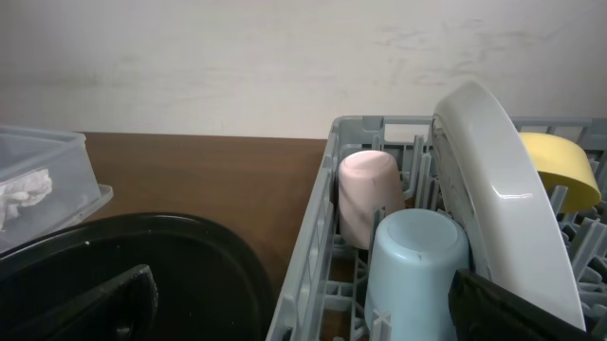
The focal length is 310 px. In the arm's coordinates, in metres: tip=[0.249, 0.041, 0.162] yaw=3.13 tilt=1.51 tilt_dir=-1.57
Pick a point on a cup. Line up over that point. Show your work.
Cup: at (370, 178)
Spot straight below the gripper: below the picture
Error right in the picture: about 0.059 m
Error up in the picture: about 0.186 m
Picture right, in the arm's axes = (cos(yaw), sin(yaw)) = (cos(3.13), sin(3.13)) = (-1.000, 0.012)
Picture up, in the arm's axes = (-sin(yaw), cos(yaw)) = (-0.012, -1.000)
Move = error right * picture right + error up * picture up = 0.059 * (-1.000, 0.012) + 0.186 * (-0.012, -1.000) = (-0.061, -0.185) m
Goal = tip + move = (0.249, 0.041) + (-0.061, -0.185) = (0.188, -0.144) m
Length of the move = sqrt((-0.061)^2 + (-0.185)^2) = 0.195 m
Already lined up (within 0.02 m)? 0.195 >= 0.02, so no
